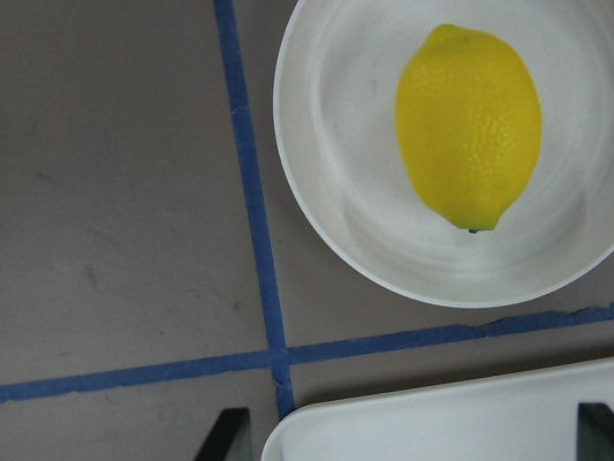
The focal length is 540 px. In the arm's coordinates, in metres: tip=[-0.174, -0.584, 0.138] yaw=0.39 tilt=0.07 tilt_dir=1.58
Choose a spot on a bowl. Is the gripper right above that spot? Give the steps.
Bowl: pixel (577, 10)
Where the gripper would land: (386, 319)
Offset right in the image ≈ 0.099 m
Offset up in the image ≈ 0.160 m
Image right, in the arm's axes = (cos(yaw), sin(yaw)) = (cos(0.39), sin(0.39)) = (0.925, 0.380)
Image up, in the arm's axes = (-sin(yaw), cos(yaw)) = (-0.380, 0.925)
Move = offset right * image right + offset up * image up = 0.099 * (0.925, 0.380) + 0.160 * (-0.380, 0.925) = (0.031, 0.186) m
Goal = tip + move = (-0.174, -0.584) + (0.031, 0.186) = (-0.143, -0.398) m
Length of the move = sqrt(0.031^2 + 0.186^2) = 0.189 m
Lined up (within 0.02 m)? 0.189 >= 0.02, so no
